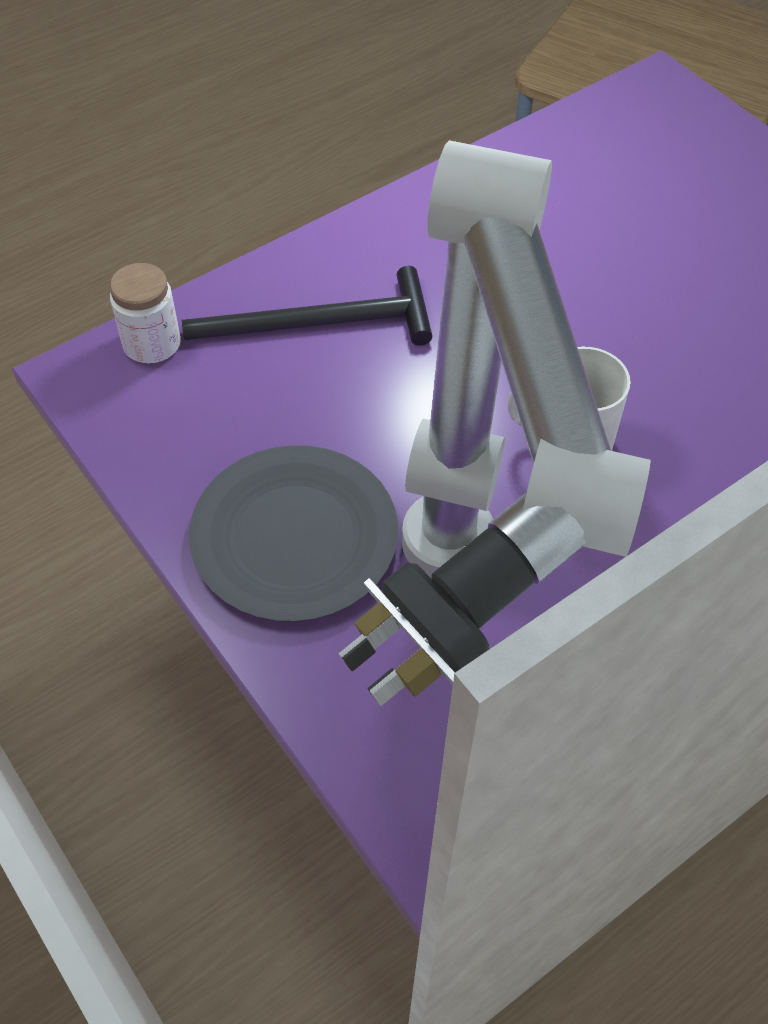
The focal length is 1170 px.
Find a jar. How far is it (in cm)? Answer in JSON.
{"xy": [144, 313], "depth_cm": 133.7}
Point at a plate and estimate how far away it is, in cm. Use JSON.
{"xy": [293, 532], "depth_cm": 127.4}
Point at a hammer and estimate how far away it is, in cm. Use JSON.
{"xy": [325, 314], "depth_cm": 142.8}
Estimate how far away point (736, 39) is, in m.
2.15
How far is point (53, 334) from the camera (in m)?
2.35
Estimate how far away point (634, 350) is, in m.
1.43
